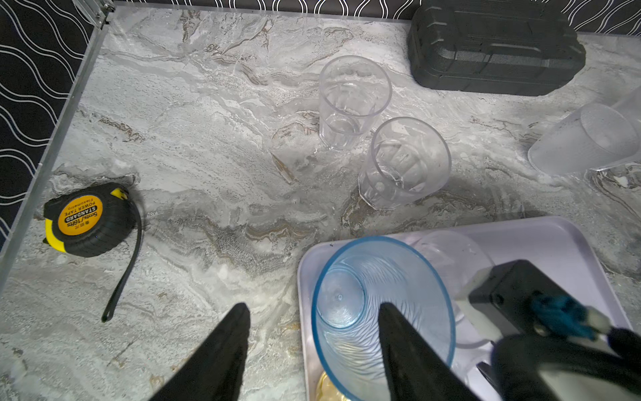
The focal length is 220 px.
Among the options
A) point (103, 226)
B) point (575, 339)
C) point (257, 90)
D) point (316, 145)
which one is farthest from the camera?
point (257, 90)

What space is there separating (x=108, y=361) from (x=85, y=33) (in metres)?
0.503

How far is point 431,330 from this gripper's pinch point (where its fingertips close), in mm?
82

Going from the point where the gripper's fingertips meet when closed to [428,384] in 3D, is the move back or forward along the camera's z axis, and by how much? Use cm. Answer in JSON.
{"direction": "back", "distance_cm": 3.8}

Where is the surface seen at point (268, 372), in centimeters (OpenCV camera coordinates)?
(-4.8, 17.4, 22.8)

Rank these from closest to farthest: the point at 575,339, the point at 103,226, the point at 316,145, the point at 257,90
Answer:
the point at 575,339
the point at 103,226
the point at 316,145
the point at 257,90

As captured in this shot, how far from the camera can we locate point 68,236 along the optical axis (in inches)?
8.69

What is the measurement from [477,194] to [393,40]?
0.291 meters

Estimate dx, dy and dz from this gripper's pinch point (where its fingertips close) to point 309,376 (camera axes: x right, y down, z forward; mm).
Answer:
(-6, 128, 134)

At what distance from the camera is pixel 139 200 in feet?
0.902

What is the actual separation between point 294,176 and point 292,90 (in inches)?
5.46

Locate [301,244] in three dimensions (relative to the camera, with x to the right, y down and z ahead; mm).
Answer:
(-17, 63, 274)

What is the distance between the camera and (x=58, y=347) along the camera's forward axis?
0.723 ft

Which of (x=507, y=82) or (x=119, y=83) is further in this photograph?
(x=507, y=82)

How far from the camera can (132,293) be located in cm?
24.1

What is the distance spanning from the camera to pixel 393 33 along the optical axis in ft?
1.370

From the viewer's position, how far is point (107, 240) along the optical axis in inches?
9.21

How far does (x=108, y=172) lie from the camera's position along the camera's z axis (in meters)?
0.283

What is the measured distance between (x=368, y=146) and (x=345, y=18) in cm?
26.3

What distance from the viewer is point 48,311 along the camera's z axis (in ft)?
0.752

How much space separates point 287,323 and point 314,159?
7.59 inches

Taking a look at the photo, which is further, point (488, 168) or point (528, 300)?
point (488, 168)

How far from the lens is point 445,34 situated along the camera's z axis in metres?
0.328

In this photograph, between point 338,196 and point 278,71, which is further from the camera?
point 278,71

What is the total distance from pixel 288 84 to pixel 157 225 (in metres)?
0.260

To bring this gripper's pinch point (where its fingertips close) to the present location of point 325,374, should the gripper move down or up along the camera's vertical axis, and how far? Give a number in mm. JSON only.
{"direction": "down", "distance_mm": 126}

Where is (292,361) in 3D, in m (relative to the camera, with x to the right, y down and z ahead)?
(-0.024, 0.167, 0.233)
